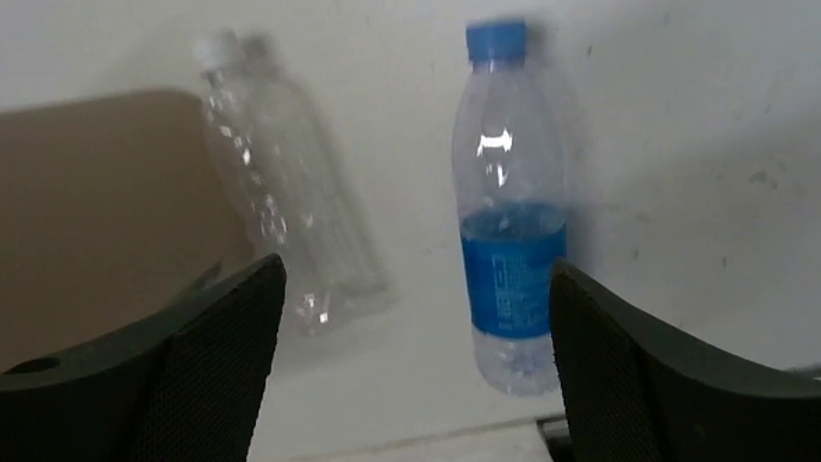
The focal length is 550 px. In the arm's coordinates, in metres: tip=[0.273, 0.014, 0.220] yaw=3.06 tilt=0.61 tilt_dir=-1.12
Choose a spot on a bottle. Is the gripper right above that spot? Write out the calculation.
Bottle: at (508, 142)
Going straight down, the gripper lands at: (544, 117)
Offset right in the image ≈ -0.021 m
Offset up in the image ≈ -0.017 m
Image right, in the arm's axes = (cos(yaw), sin(yaw)) = (cos(3.06), sin(3.06)) = (-0.997, 0.082)
Image up, in the arm's axes = (-sin(yaw), cos(yaw)) = (-0.082, -0.997)
Move = offset right × image right + offset up × image up = -0.021 × (-0.997, 0.082) + (-0.017) × (-0.082, -0.997) = (0.022, 0.015) m
Target = tip + move = (0.273, 0.014) + (0.022, 0.015) = (0.295, 0.029) m
Length of the move = √(0.022² + 0.015²) = 0.027 m
Lined up (within 0.02 m)? 0.027 ≥ 0.02, so no
